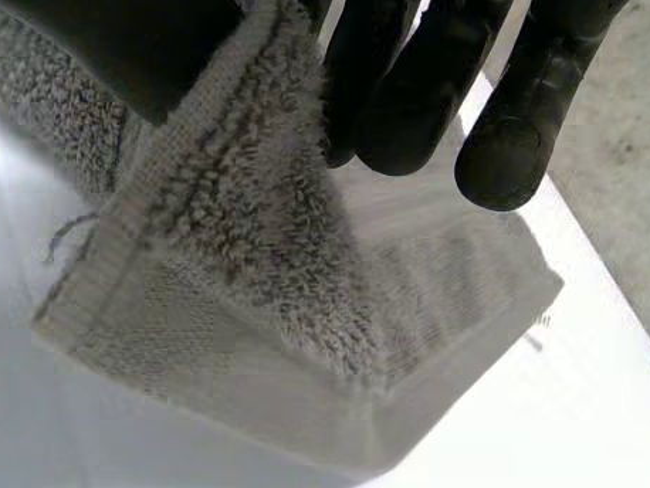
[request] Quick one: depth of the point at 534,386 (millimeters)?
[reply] ~306 millimeters
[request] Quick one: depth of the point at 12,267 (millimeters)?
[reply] ~138 millimeters
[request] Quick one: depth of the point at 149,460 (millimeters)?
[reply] ~140 millimeters
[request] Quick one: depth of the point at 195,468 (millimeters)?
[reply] ~148 millimeters
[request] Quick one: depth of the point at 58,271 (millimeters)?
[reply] ~146 millimeters
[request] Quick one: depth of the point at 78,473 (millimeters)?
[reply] ~128 millimeters
